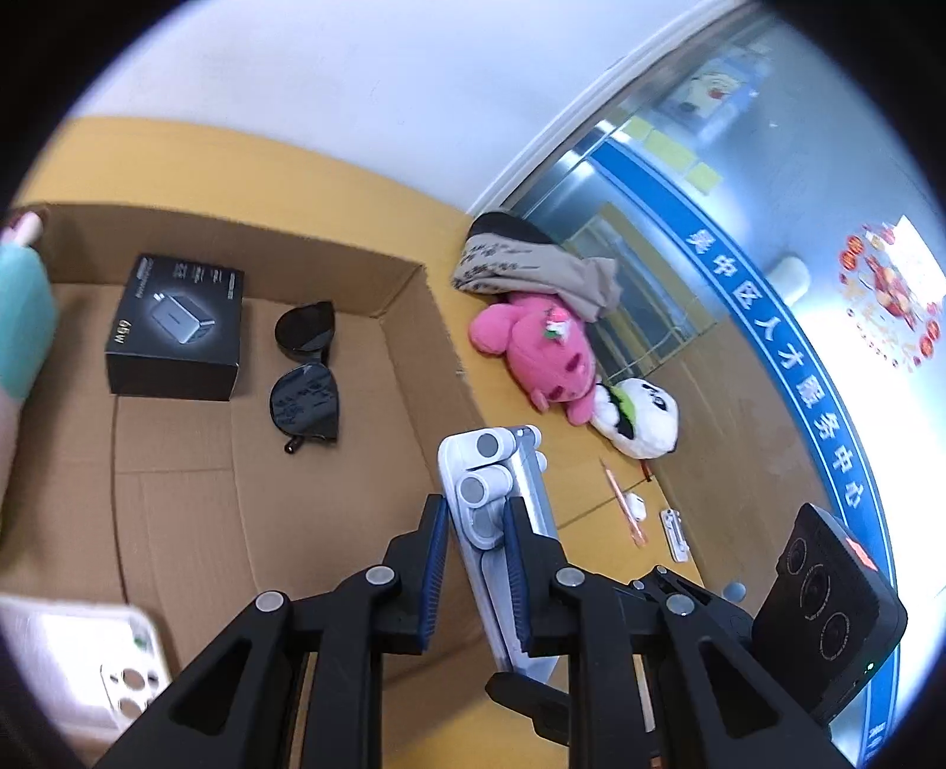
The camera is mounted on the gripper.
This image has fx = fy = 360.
At what distance from the camera does the cardboard box located at [172, 508] appear in mm?
156 mm
Distance of the plush toy located at [635, 414] relative to the pink plush located at [540, 335] in mm?
240 mm
If you stretched a string from the black carton located at [175, 329] straight to the cardboard box located at [172, 508], how long would it be in mm?
112 mm
Roughly how long would you say the pink plush is in mm?
211 mm
Range to the plush toy located at [635, 414] in mm?
575 mm
